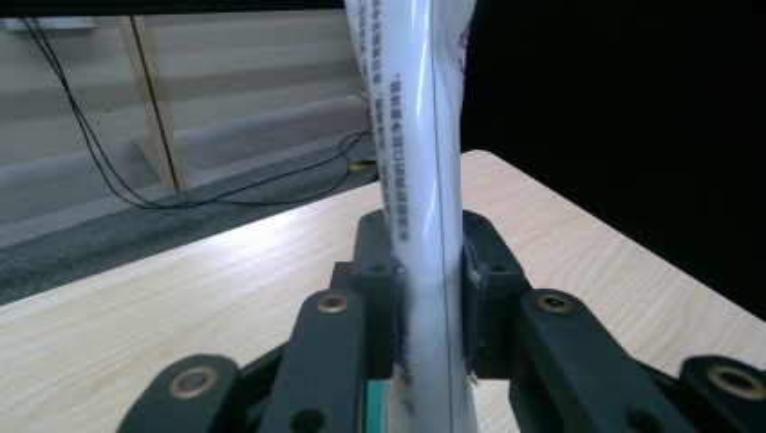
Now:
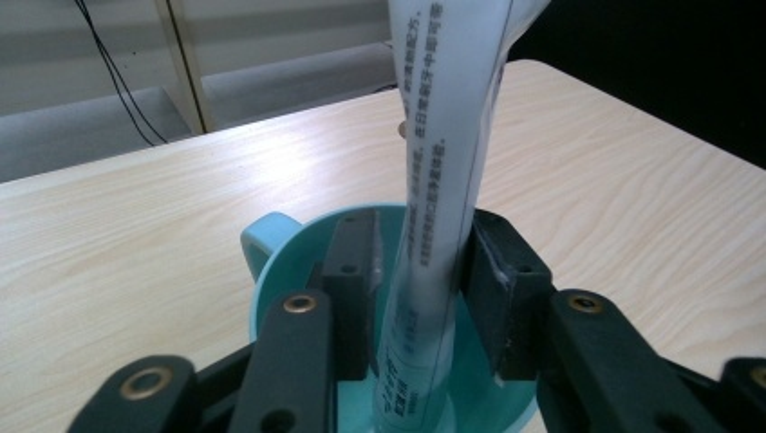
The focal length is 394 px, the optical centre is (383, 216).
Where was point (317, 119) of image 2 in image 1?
[299, 221]
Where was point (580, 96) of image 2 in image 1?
[521, 188]
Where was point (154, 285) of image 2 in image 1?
hidden
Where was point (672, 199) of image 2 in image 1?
[591, 289]
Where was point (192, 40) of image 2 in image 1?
[166, 98]
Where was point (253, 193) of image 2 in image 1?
[249, 300]
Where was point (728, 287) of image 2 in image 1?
hidden
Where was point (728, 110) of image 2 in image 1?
[651, 176]
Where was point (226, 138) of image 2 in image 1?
[218, 243]
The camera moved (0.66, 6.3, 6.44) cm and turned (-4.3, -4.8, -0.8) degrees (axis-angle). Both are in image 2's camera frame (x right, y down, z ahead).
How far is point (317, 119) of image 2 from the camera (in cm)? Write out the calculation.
In image 1: (299, 221)
Lens distortion: small
With the camera's turn undone = (299, 221) rotated by (4.3, 4.8, 0.8) degrees = (333, 191)
Disparity in y = 191 − 119 = 72 px
Pixels from centre = 191 − 216 = -25 px
Depth = (focal length × move down − pixels from centre × move ahead) ÷ disparity = (394 × 6.3 − (-25) × 6.44) ÷ 72 = (2482.2 − (-161)) ÷ 72 = 2643.2 ÷ 72 = 36.7 cm
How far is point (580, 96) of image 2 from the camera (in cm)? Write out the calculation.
In image 1: (521, 188)
Lens distortion: small
With the camera's turn undone = (521, 188) rotated by (4.3, 4.8, 0.8) degrees = (561, 159)
Disparity in y = 159 − 96 = 63 px
Pixels from centre = 159 − 216 = -57 px
Depth = (focal length × move down − pixels from centre × move ahead) ÷ disparity = (394 × 6.3 − (-57) × 6.44) ÷ 63 = (2482.2 − (-367.08)) ÷ 63 = 2849.28 ÷ 63 = 45.2 cm
